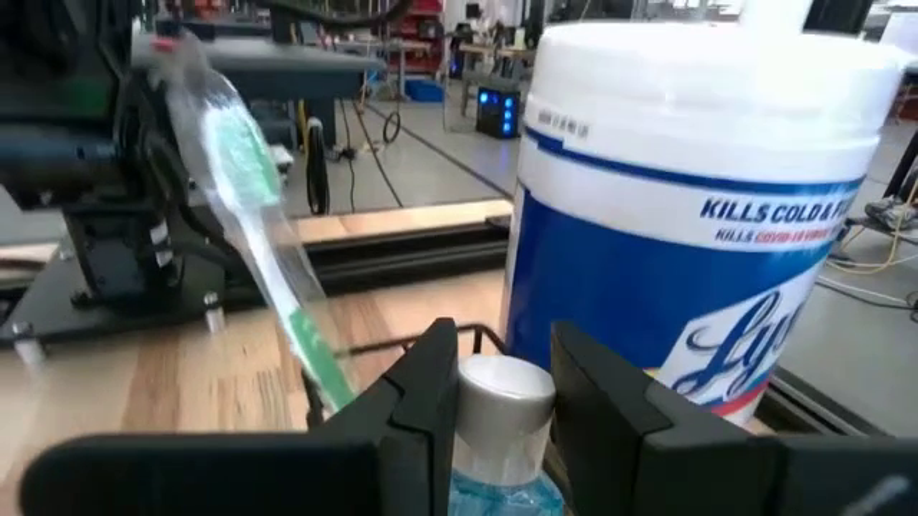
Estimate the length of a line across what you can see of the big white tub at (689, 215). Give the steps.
Real size ≈ 9.9 cm
Opposite edges: (521, 138), (838, 231)
Apparent size = √((838 − 521)² + (231 − 138)²) = 330 px
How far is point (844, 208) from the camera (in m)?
0.13
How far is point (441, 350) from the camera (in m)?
0.09
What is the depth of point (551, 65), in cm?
14.5
